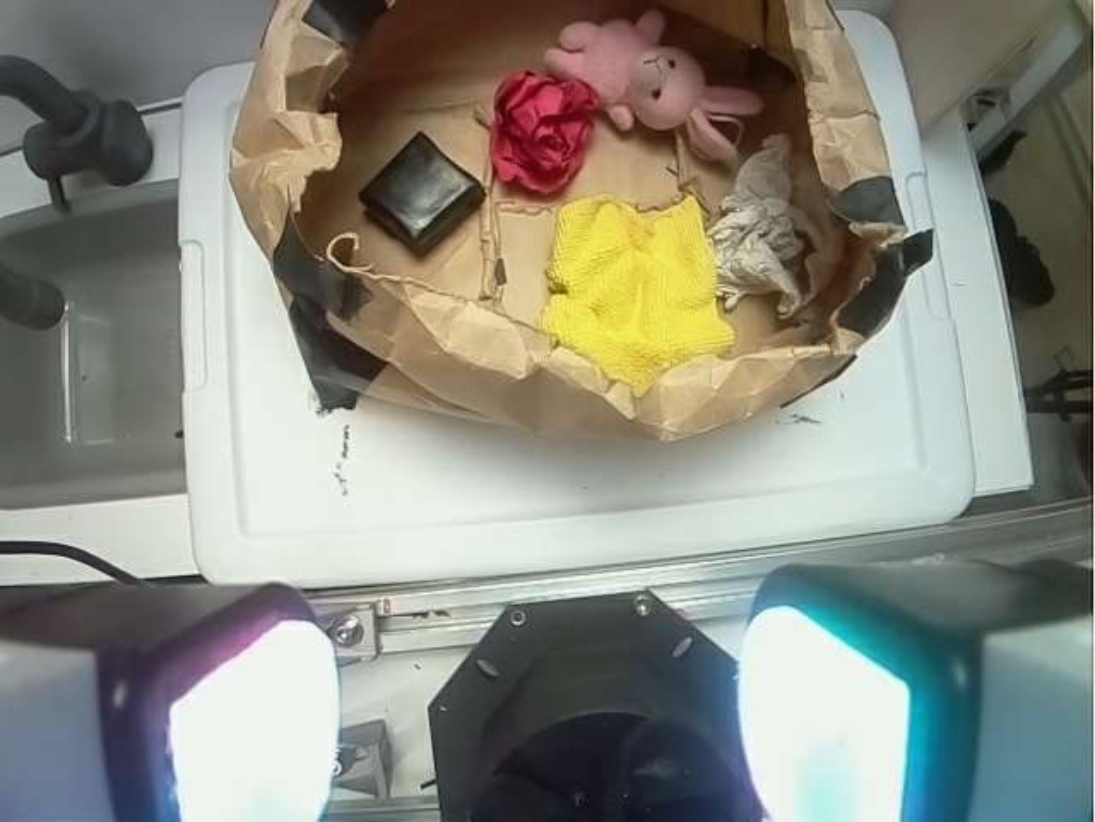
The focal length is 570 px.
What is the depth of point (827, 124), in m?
0.198
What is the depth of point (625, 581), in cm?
28.7
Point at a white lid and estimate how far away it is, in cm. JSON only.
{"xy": [567, 482], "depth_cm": 29.0}
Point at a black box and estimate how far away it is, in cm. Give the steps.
Pixel: (421, 190)
Endpoints: (388, 230), (455, 163)
Apparent span = sqrt((455 - 388)^2 + (230 - 163)^2) = 95 px
Real span: about 4.8 cm
Distance from the camera = focal length * real span / apparent span = 570 * 4.8 / 95 = 28.8 cm
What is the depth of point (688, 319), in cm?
27.6
